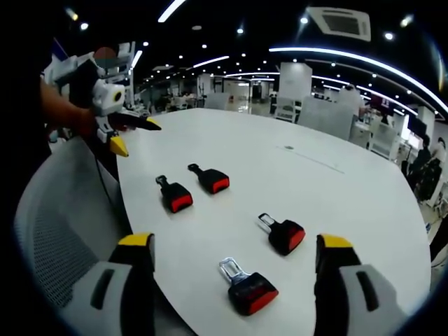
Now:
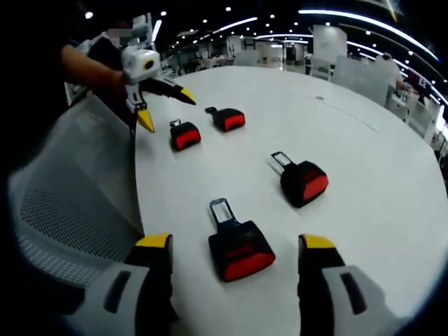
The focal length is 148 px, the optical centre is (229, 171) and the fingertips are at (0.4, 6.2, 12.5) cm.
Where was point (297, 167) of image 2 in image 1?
[282, 226]
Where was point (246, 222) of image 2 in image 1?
[252, 273]
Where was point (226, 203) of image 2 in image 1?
[233, 261]
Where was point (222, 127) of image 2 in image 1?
[210, 189]
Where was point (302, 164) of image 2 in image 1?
[284, 222]
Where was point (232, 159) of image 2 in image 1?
[224, 222]
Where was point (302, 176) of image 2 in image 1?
[287, 233]
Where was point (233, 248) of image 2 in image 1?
[250, 293]
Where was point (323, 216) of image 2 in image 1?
[305, 258]
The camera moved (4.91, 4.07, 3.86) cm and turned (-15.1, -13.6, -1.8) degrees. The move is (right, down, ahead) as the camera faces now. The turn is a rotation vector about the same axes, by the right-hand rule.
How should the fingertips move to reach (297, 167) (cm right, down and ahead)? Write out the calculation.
Match in image 1: (282, 226)
Lens distortion: too large to triangulate
Depth ≈ 16.6 cm
Right of the camera ≈ 8.3 cm
Down from the camera ≈ -0.5 cm
Offset = (right, down, depth) - fingertips = (8.3, -0.5, 16.6) - (0.4, 6.2, 12.5) = (7.9, -6.7, 4.1) cm
Would the fingertips close on that exact spot? no
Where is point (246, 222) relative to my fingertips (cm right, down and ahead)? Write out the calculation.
Match in image 1: (252, 273)
Lens distortion: too large to triangulate
Depth ≈ 13.1 cm
Right of the camera ≈ 1.5 cm
Down from the camera ≈ 4.7 cm
Offset = (right, down, depth) - fingertips = (1.5, 4.7, 13.1) - (0.4, 6.2, 12.5) = (1.1, -1.5, 0.6) cm
Would the fingertips close on that exact spot? maybe
